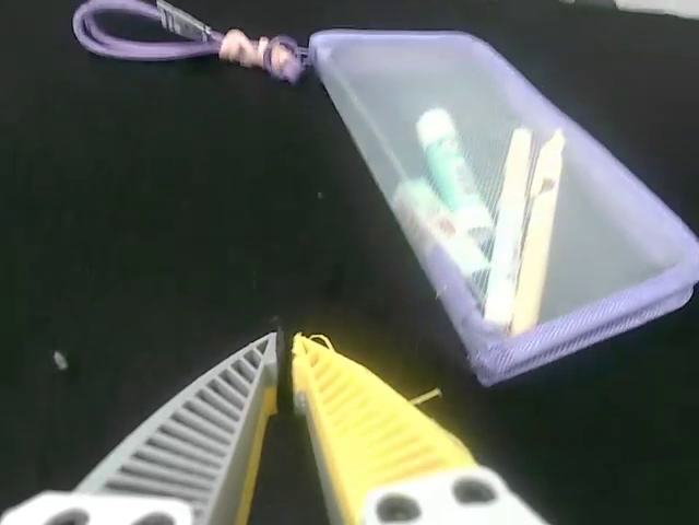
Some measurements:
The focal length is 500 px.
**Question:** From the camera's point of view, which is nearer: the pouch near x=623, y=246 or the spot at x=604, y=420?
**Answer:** the spot at x=604, y=420

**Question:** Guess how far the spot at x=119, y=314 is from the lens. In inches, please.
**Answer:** 8.3 inches

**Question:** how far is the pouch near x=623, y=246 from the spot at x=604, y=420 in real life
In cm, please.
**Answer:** 9.8 centimeters

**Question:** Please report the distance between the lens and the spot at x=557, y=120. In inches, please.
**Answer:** 11.9 inches

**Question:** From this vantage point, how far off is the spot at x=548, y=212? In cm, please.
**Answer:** 26.5 centimeters

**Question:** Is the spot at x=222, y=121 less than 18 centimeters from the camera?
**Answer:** no

